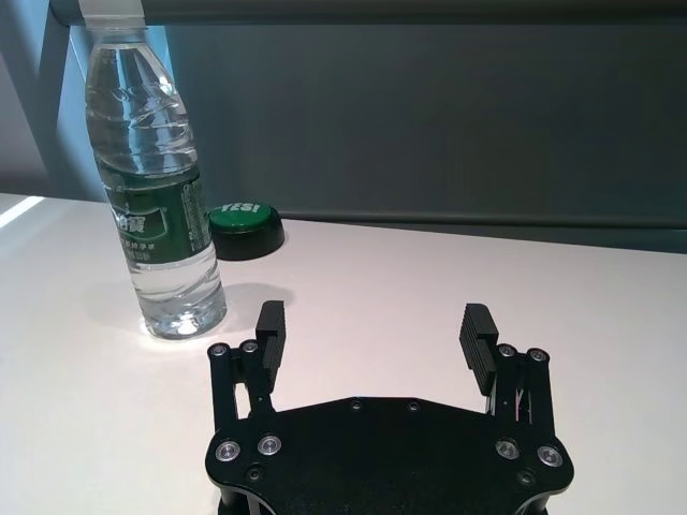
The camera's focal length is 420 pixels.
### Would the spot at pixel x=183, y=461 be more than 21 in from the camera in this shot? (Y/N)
N

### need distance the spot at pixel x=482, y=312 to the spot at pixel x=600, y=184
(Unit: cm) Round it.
About 91 cm

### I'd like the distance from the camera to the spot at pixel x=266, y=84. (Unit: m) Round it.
About 0.88 m

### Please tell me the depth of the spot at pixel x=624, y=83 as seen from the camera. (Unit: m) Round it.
About 0.81 m

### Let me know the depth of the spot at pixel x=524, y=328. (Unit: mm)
About 327 mm

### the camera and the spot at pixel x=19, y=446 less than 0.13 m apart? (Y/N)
N

